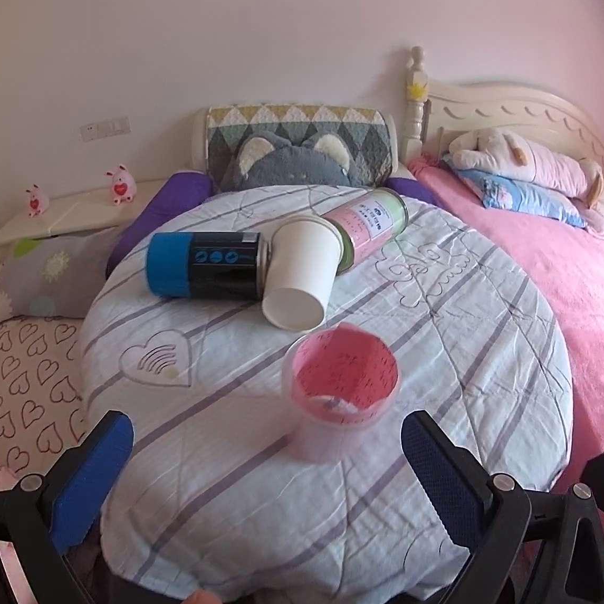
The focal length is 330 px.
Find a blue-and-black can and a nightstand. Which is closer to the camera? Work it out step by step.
Blue-and-black can: at (204, 262), depth ≈ 28.6 cm
Nightstand: at (61, 218), depth ≈ 116.8 cm
Compare the depths: 28.6 < 116.8
Closer: blue-and-black can
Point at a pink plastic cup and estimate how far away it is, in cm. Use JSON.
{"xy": [338, 389], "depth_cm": 21.4}
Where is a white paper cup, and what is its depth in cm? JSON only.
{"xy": [304, 273], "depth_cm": 26.4}
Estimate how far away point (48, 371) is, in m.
0.798
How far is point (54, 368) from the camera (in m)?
0.803
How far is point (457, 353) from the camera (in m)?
0.257
